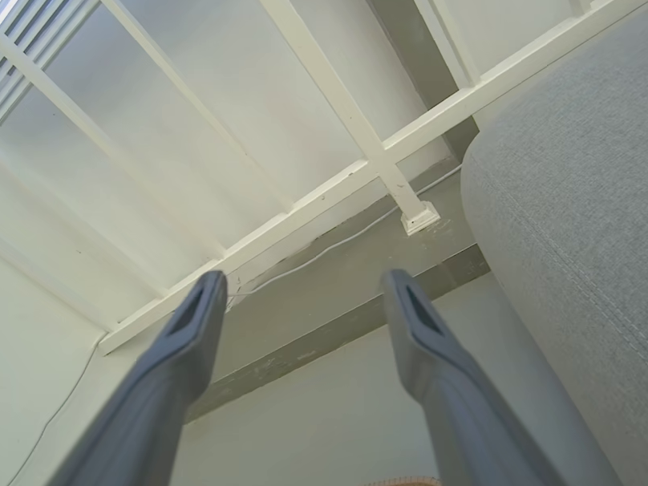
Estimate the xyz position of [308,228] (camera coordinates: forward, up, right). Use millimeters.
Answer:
(1081, 39, -43)

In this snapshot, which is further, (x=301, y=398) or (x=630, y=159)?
(x=301, y=398)

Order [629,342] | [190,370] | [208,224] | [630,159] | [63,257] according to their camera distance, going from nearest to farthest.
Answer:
[190,370], [629,342], [630,159], [63,257], [208,224]

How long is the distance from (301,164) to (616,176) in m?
0.79

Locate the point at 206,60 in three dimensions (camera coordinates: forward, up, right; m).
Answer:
(0.869, 0.412, -0.264)

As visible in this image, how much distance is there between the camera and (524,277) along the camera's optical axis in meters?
0.35

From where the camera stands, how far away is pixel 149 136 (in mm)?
950

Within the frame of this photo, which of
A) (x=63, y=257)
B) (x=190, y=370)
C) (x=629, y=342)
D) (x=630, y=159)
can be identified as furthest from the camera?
(x=63, y=257)

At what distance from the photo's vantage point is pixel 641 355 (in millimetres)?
223

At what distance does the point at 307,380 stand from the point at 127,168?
22.00 inches

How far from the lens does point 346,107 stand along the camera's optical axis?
69.8cm

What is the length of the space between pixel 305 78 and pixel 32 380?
38.39 inches

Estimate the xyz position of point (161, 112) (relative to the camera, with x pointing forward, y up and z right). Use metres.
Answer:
(0.922, 0.315, -0.392)

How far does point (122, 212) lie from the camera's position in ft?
3.30

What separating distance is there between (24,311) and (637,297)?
109.7cm

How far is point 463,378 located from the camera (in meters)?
0.07

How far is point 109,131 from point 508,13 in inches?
36.92

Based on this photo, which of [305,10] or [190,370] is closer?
[190,370]

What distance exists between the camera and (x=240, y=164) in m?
1.00

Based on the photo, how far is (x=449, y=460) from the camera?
0.07 metres

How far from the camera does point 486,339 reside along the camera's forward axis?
646mm

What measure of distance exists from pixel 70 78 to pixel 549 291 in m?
1.03

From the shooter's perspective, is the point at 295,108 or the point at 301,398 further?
the point at 295,108
